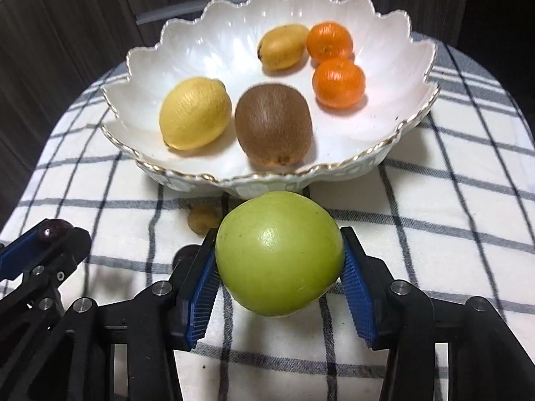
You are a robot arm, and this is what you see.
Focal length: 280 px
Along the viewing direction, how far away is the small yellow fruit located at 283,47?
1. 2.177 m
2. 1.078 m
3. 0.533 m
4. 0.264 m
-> 4
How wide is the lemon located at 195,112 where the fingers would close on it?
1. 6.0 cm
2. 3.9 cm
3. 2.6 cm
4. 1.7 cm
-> 1
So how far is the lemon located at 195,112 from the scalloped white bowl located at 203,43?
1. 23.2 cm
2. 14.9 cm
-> 2
